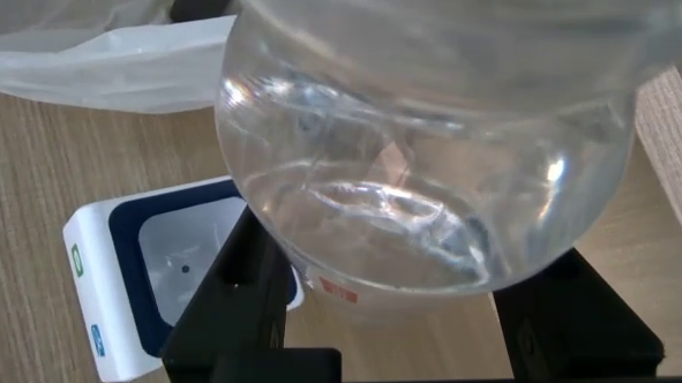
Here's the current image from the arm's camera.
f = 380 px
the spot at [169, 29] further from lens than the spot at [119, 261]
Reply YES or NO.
YES
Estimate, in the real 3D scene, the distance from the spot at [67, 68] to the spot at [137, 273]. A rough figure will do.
approx. 15 cm
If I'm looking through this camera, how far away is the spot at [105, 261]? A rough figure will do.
approx. 23 cm
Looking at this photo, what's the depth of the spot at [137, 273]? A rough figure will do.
approx. 24 cm
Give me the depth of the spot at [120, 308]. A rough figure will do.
approx. 23 cm
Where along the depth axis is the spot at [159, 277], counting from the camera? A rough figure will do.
approx. 24 cm
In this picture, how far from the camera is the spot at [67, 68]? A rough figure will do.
approx. 25 cm
